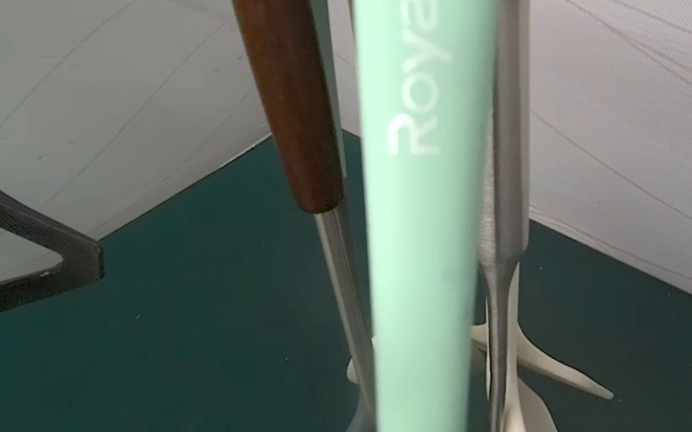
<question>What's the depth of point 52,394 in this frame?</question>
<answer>57.7 cm</answer>
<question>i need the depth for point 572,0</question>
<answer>51.0 cm</answer>
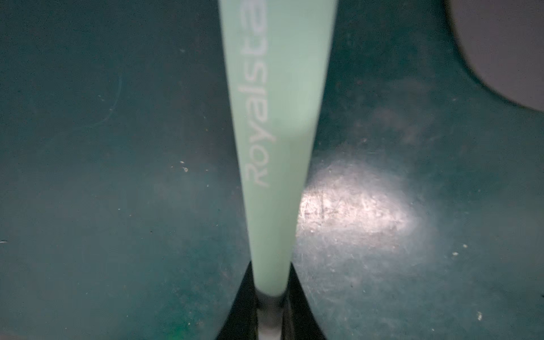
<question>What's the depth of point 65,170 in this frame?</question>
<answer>14.4 cm</answer>
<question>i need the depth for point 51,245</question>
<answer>18.0 cm</answer>
